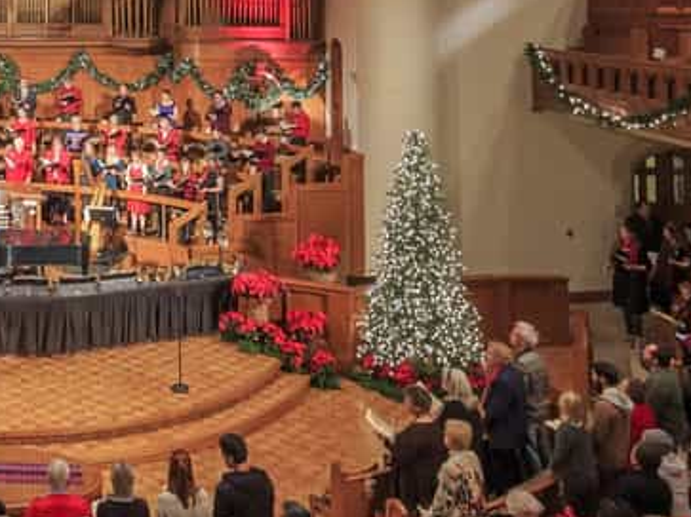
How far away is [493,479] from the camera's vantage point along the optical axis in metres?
9.10

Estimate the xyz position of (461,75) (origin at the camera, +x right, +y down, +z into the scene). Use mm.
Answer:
(1155, -2097, 14945)

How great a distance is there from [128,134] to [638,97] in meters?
5.70

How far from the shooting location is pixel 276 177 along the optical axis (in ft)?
48.3

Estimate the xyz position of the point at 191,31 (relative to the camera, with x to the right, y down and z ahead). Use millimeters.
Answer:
(-2021, -2966, 16209)

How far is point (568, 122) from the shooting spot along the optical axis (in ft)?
50.2

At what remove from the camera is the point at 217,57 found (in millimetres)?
16389

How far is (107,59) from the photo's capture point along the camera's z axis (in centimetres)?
1637

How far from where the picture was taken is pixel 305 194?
1457 cm

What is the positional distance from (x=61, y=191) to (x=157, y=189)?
1116mm

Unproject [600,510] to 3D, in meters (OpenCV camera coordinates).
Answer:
(1.13, 1.21, 6.85)

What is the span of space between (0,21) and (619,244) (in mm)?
7869

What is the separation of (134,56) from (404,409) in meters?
6.85

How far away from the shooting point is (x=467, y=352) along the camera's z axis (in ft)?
40.0

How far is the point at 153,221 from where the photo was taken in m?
14.2

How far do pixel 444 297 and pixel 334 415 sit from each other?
1.51 meters

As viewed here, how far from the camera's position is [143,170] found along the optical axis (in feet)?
47.3
